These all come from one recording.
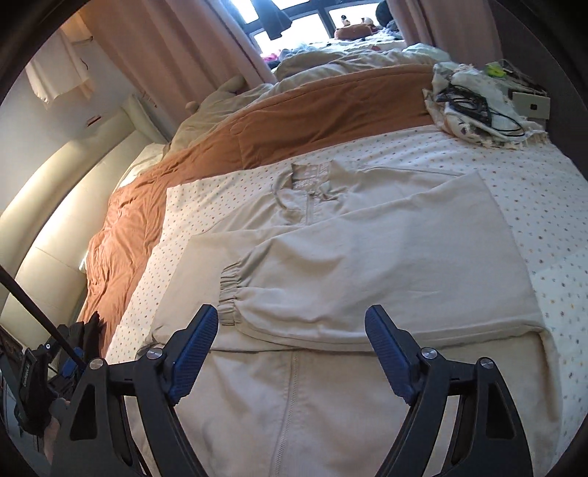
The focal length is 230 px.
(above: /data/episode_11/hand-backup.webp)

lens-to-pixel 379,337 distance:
9cm
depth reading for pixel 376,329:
10cm
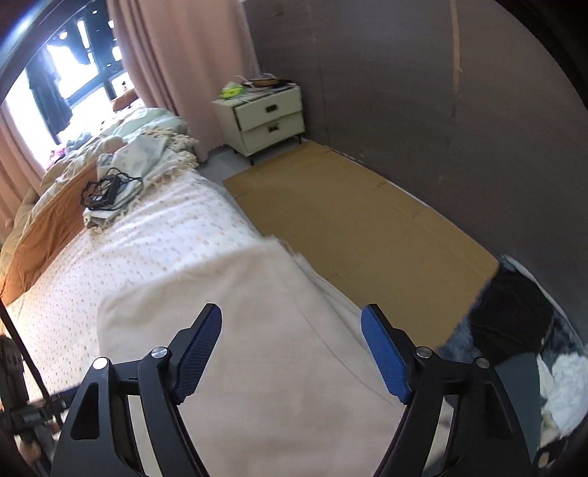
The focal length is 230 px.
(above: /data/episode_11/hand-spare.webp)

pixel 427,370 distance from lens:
6cm
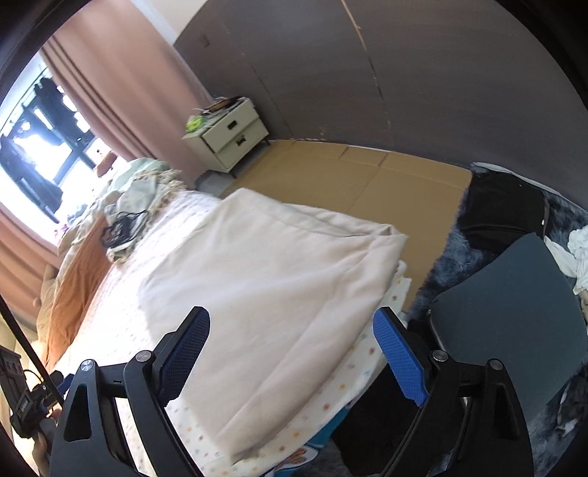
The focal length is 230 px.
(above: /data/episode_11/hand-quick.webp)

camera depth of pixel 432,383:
6cm
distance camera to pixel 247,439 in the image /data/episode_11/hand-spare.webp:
13cm
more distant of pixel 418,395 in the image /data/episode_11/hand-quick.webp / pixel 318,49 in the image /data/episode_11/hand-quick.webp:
pixel 318,49 in the image /data/episode_11/hand-quick.webp
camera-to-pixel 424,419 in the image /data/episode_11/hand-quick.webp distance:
5cm
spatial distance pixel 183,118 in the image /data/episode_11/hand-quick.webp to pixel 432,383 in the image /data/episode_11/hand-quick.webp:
190cm
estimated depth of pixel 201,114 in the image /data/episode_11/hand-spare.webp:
121cm
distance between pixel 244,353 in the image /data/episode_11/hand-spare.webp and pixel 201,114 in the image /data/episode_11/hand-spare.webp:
149cm
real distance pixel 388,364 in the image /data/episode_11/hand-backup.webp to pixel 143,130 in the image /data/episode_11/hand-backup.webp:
173cm
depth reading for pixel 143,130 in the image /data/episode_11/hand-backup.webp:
117cm
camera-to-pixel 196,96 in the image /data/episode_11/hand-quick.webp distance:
142cm
